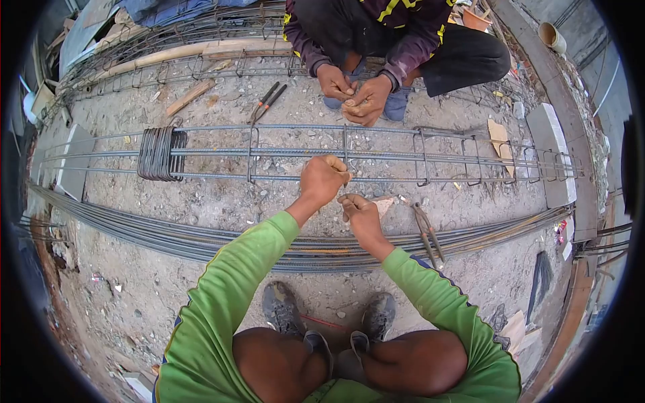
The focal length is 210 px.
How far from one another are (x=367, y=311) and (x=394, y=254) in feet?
0.885

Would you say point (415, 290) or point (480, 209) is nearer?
point (415, 290)

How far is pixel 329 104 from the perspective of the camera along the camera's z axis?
29.83 inches

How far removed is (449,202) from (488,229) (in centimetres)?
23.3

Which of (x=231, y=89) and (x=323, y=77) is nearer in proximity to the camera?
(x=323, y=77)

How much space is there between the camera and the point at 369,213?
41.8cm

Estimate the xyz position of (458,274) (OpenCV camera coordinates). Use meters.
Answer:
(0.487, 0.379, 0.552)

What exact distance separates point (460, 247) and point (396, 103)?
59.1 centimetres

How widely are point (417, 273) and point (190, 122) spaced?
0.888 meters

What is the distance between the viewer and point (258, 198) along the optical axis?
623 millimetres

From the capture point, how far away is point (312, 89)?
771 millimetres

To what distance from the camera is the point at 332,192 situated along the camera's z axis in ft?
1.221

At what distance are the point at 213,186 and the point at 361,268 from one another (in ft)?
1.792

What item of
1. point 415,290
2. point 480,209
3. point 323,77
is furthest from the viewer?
point 480,209

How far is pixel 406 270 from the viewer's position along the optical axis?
343 mm

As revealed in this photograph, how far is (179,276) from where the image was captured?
1.635 feet

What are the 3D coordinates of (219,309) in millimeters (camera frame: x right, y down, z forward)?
(-136, 183, 198)

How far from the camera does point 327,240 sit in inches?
23.77

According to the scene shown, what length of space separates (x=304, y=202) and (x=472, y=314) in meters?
0.367

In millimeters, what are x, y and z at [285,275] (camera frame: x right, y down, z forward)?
(-111, 316, 548)

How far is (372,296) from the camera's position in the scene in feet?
1.765

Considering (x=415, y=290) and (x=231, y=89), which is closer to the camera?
(x=415, y=290)

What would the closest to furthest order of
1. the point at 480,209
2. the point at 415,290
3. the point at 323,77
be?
the point at 415,290
the point at 323,77
the point at 480,209
